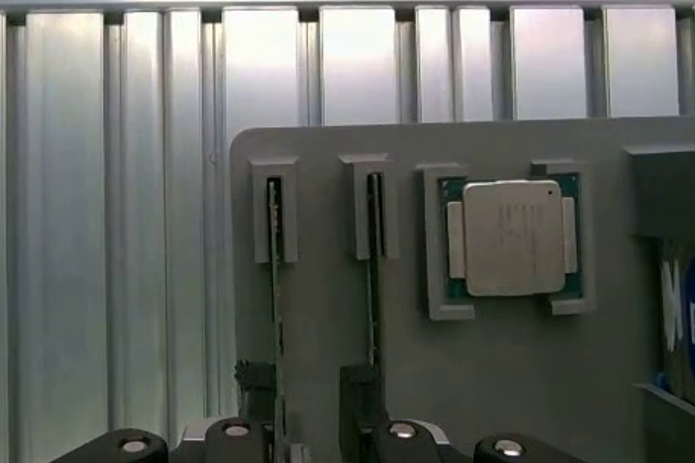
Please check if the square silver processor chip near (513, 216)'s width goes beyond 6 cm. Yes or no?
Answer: No.
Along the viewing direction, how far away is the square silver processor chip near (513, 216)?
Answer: That's 22.4 cm.
